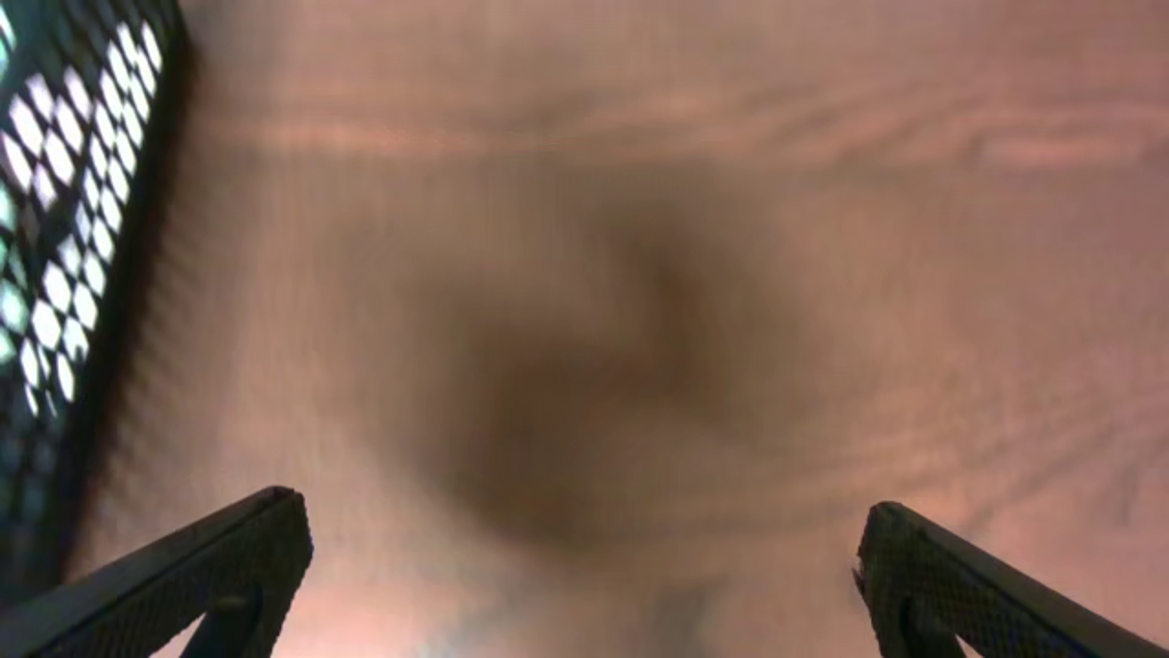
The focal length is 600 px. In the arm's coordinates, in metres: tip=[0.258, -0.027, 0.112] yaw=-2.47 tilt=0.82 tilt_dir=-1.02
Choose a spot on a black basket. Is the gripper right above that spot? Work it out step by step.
Black basket: at (95, 52)
Where the gripper would land: (535, 555)
Offset right in the picture ~ -0.154 m
Offset up in the picture ~ 0.152 m
Picture right, in the arm's axes = (cos(yaw), sin(yaw)) = (cos(-2.47), sin(-2.47)) = (-0.783, -0.622)
Picture up, in the arm's axes = (-sin(yaw), cos(yaw)) = (0.622, -0.783)
Move = offset right * picture right + offset up * picture up = -0.154 * (-0.783, -0.622) + 0.152 * (0.622, -0.783) = (0.215, -0.023) m
Goal = tip + move = (0.258, -0.027) + (0.215, -0.023) = (0.473, -0.050) m
Distance to move = sqrt(0.215**2 + (-0.023)**2) = 0.216 m
Lined up (within 0.02 m)? 0.216 >= 0.02, so no
